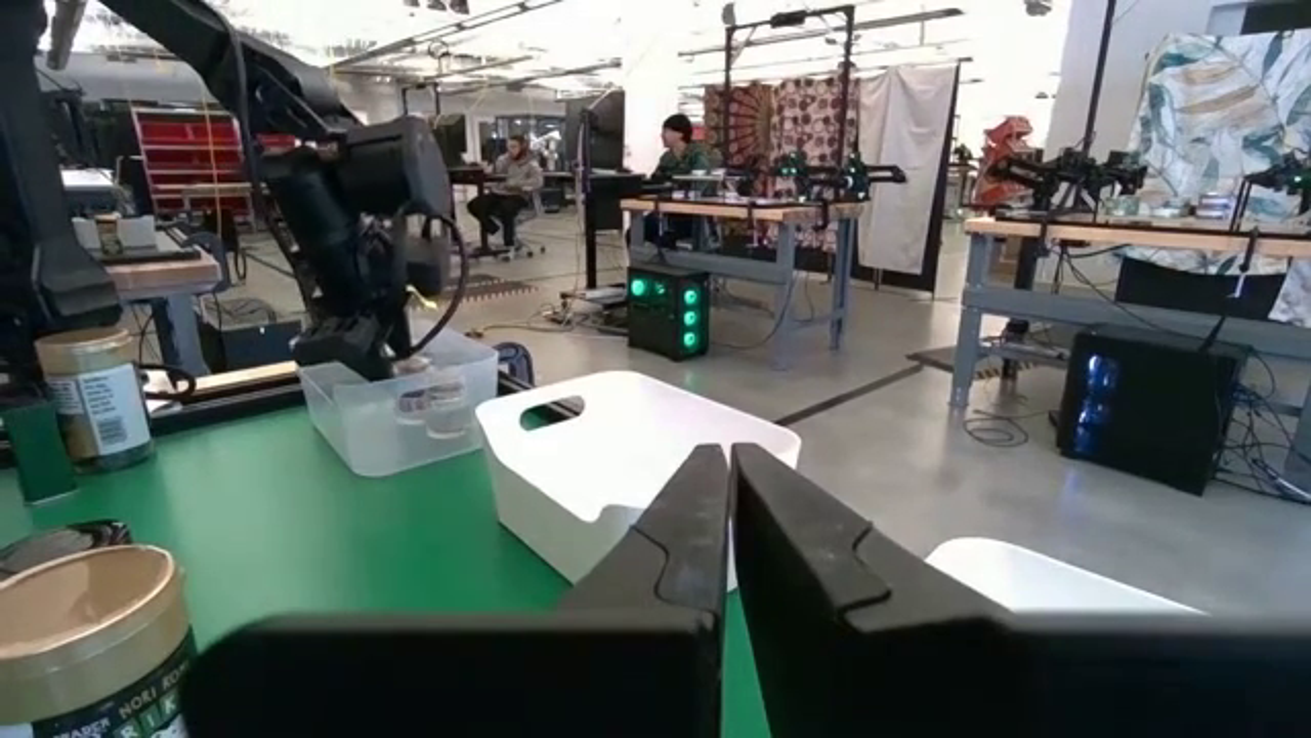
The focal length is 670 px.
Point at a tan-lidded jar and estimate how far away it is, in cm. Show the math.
Pixel: (85, 357)
Endpoints: (82, 331), (109, 469)
Span in pixels = sqrt((109 - 82)^2 + (469 - 331)^2) = 141 px
Physical span: about 11.6 cm
Depth = focal length * physical span / span in pixels = 670 * 11.6 / 141 = 55.1 cm
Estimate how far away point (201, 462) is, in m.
0.569
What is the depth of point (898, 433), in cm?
274.0
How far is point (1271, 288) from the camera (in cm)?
237.1
